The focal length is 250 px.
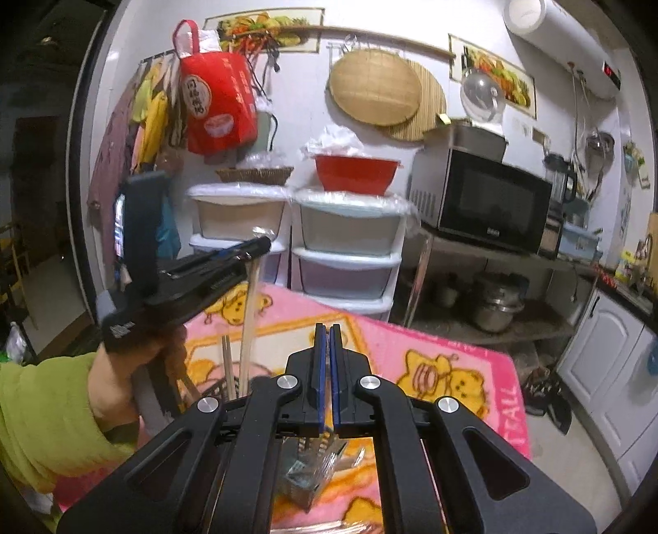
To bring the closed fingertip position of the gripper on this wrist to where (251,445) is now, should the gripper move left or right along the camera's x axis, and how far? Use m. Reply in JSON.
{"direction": "left", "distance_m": 0.021}

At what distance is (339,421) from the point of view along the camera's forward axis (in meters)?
0.07

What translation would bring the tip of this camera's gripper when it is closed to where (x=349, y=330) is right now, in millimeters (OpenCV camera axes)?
(56, 113, 488)

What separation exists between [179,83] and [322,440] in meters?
1.36

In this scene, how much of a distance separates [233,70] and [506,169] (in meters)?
0.97

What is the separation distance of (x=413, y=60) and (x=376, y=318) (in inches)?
43.42

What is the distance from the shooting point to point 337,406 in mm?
74

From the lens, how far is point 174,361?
0.17 meters

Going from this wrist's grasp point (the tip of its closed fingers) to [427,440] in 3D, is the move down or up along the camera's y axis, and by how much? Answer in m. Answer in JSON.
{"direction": "down", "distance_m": 0.020}

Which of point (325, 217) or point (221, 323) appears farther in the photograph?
point (325, 217)

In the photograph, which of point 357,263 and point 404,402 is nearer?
point 404,402

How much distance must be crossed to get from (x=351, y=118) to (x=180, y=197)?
83.2cm

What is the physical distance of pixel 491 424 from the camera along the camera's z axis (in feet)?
1.10

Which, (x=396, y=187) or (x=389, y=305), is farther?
(x=396, y=187)

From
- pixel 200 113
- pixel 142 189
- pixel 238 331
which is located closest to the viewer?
pixel 142 189

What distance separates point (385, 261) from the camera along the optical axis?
0.76 meters

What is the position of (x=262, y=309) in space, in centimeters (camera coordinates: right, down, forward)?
(-17.2, 10.6, 66.4)

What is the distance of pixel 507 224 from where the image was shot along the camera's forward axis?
64.1 centimetres

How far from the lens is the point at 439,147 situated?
0.71 m

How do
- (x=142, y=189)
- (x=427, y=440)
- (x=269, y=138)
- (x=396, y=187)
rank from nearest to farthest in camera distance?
1. (x=427, y=440)
2. (x=142, y=189)
3. (x=269, y=138)
4. (x=396, y=187)

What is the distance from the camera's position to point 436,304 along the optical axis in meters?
1.04

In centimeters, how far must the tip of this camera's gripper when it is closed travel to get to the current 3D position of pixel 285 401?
5.8

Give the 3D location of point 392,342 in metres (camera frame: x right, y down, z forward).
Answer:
(0.158, 0.175, 0.577)

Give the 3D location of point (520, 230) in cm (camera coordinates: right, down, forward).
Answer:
(62.4, -12.9, 63.3)

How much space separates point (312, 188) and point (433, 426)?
923 millimetres

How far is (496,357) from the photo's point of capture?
52.3 centimetres

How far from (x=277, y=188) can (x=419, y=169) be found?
0.55 metres
